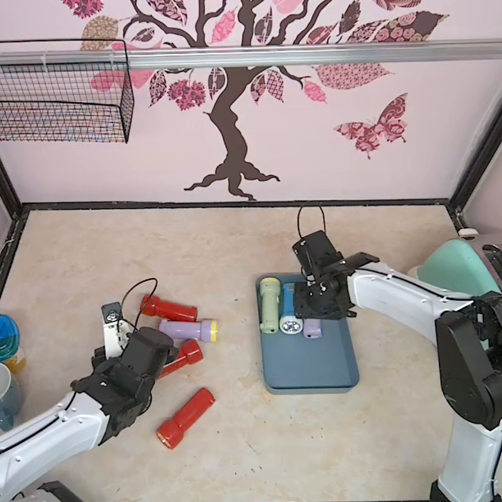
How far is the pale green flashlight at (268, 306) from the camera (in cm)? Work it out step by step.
Edge pixels: (268, 278), (268, 334)
True size ~ 12.4 cm
Apparent size = 334 - 278 = 56 px
Focal length ~ 470 px
Depth = focal length * true size / apparent size = 470 * 12.4 / 56 = 104.1 cm
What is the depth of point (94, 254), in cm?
114.6
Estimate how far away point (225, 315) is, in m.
1.019
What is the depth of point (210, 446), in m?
0.851
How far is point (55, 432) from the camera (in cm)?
53.2
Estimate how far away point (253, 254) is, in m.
1.143
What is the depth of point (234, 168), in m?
1.211
